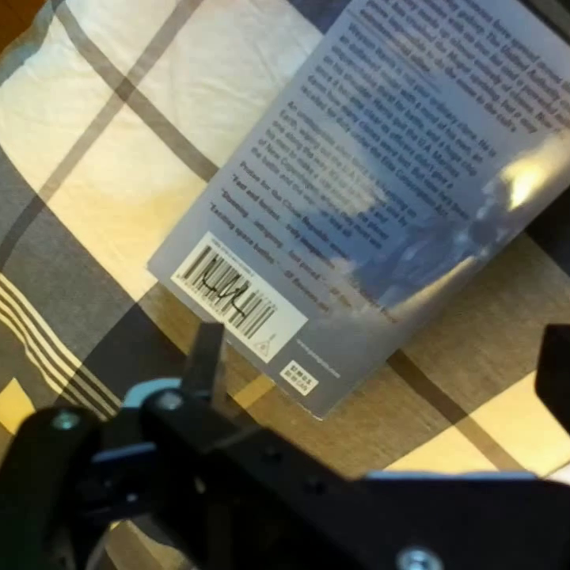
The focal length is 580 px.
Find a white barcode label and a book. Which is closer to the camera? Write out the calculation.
White barcode label: pixel (214, 275), depth ~ 25.3 cm
Book: pixel (442, 115), depth ~ 21.5 cm
Compare the depths: 21.5 < 25.3
Answer: book
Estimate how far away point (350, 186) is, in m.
0.230
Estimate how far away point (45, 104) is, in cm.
30.4
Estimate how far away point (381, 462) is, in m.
0.296
